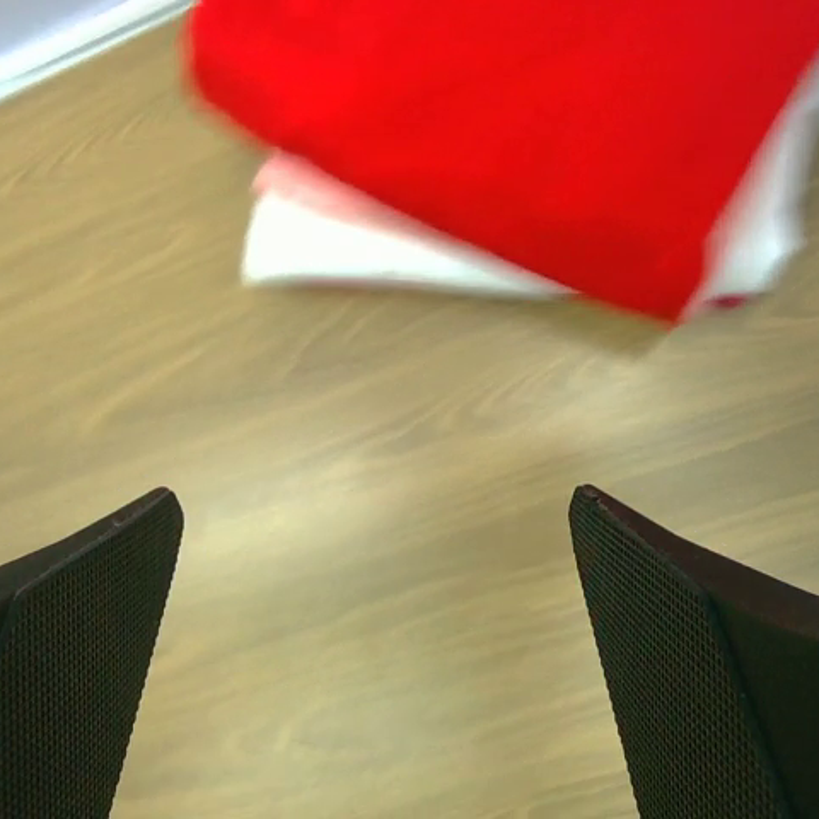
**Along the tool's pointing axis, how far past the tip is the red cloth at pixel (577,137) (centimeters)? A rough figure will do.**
Roughly 19 centimeters.

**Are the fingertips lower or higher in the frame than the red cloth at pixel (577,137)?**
Lower.

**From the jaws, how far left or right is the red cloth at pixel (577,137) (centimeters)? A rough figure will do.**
8 centimeters to the right.

